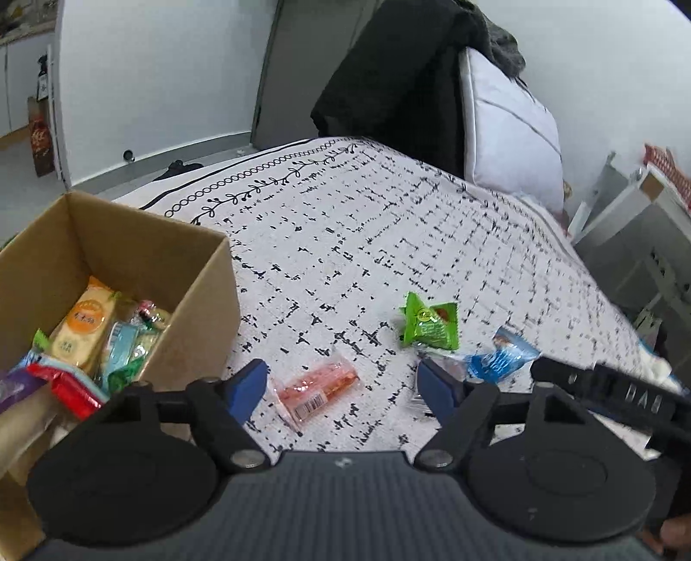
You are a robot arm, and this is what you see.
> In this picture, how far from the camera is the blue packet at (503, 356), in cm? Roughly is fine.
23 cm
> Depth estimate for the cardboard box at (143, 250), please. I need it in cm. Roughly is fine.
18 cm
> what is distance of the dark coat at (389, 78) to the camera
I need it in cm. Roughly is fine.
44 cm
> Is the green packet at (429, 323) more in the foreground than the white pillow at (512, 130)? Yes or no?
Yes
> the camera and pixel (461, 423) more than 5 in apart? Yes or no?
No
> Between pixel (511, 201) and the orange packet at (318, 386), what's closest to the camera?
The orange packet at (318, 386)
